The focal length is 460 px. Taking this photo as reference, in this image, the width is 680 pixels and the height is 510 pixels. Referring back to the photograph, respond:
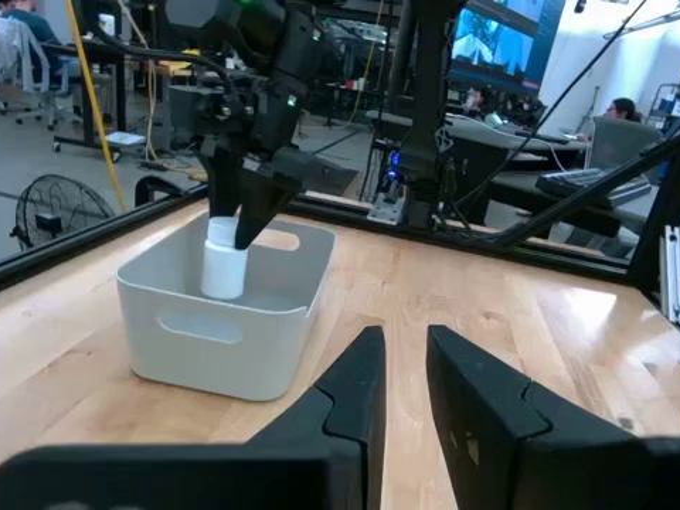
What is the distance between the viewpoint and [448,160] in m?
0.70

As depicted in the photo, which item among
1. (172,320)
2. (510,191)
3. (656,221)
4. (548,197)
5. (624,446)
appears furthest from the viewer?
(510,191)

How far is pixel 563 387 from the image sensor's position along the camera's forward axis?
1.370ft

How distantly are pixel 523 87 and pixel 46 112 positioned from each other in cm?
422.6

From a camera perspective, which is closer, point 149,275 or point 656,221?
point 149,275

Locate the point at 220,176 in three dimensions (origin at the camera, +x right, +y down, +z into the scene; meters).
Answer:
(-0.109, -0.072, 0.424)

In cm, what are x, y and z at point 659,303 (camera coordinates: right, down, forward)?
(46.9, 7.2, 64.7)

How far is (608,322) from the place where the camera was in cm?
56.4

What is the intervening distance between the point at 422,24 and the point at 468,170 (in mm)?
508

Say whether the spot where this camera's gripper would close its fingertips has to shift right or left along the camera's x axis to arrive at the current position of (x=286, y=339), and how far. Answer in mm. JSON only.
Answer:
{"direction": "left", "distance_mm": 52}

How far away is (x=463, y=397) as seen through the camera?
0.08 metres

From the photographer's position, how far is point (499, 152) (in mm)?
1028

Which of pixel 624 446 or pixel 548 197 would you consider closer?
pixel 624 446

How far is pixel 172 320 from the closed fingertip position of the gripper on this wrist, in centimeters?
27.2

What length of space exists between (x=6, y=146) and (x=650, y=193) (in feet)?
13.40

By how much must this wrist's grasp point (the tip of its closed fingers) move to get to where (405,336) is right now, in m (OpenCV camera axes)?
(0.052, 0.062, 0.354)

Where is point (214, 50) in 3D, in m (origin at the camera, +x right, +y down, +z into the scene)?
(-0.095, -0.156, 0.353)

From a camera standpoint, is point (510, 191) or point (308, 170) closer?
point (308, 170)

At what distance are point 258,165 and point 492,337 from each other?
0.984ft

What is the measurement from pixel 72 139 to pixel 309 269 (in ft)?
12.90

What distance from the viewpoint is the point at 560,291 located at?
0.64 m

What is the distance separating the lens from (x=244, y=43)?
13.98 inches

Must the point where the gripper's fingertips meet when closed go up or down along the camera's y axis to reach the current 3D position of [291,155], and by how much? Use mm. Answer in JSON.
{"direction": "up", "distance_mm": 100}

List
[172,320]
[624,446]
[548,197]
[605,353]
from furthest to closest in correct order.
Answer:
[548,197]
[605,353]
[172,320]
[624,446]

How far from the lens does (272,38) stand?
1.221 feet

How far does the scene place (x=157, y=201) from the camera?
0.71m

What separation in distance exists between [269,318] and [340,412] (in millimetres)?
255
